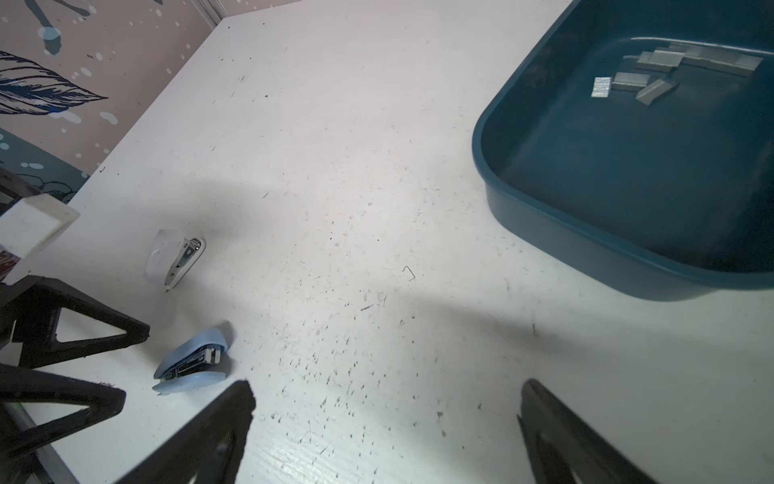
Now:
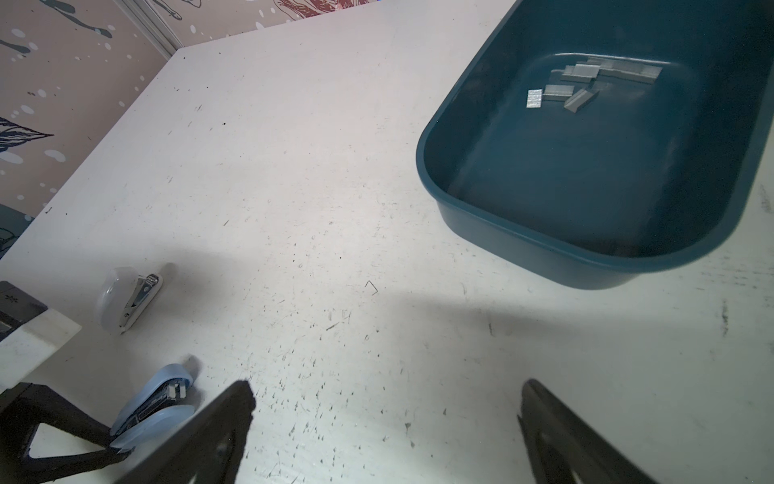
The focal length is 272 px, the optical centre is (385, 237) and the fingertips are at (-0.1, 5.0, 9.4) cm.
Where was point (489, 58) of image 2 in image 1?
[556, 41]
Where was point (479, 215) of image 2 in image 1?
[537, 207]
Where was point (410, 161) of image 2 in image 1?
[459, 146]
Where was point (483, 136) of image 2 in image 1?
[540, 124]
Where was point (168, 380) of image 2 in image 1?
[205, 345]
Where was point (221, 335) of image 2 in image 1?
[258, 303]
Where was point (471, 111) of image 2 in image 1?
[530, 98]
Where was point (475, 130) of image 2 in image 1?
[532, 118]
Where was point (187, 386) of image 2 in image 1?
[222, 352]
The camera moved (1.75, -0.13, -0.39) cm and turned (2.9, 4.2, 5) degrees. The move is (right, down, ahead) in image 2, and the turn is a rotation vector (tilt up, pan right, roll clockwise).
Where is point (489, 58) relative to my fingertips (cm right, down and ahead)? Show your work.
Same point in image 1: (556, 41)
Lens distortion: small, but non-square pixels can throw off triangulation
Depth by eye ≈ 22.3 cm
Right of the camera ≈ 8.5 cm
Down from the camera ≈ -13.8 cm
From the fingertips = (right, down, depth) − fingertips = (8.5, -13.8, 22.3) − (-0.1, 5.0, 9.4) = (8.6, -18.8, 12.9) cm
Would closing now pinch that exact spot? no
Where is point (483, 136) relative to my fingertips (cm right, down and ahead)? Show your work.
Same point in image 1: (540, 124)
Lens distortion: small, but non-square pixels can throw off triangulation
Depth by eye ≈ 25.4 cm
Right of the camera ≈ 9.1 cm
Down from the camera ≈ -8.9 cm
From the fingertips = (right, down, depth) − fingertips = (9.1, -8.9, 25.4) − (-0.1, 5.0, 9.4) = (9.2, -13.9, 16.0) cm
Would closing now pinch that exact spot? no
